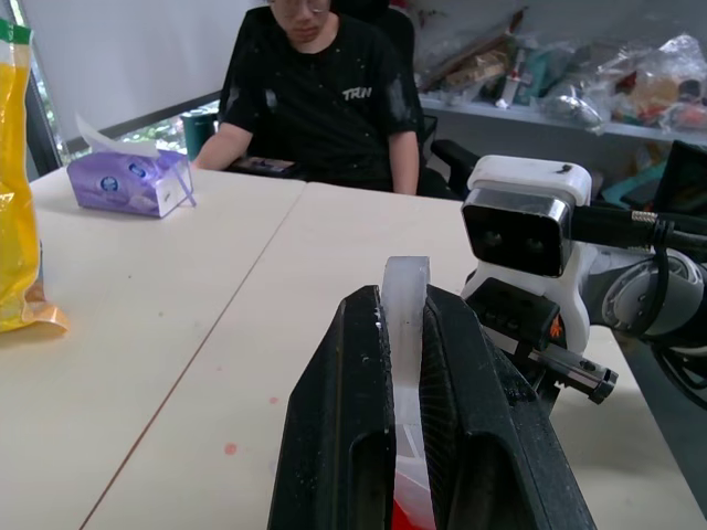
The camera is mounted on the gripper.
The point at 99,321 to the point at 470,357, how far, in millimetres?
387 millimetres.

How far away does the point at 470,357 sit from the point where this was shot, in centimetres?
7.0 centimetres.

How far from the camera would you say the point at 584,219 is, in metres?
0.162 metres.

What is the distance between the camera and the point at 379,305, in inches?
3.4 inches.

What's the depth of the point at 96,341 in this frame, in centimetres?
35.5 centimetres.

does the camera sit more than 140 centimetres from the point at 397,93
No.

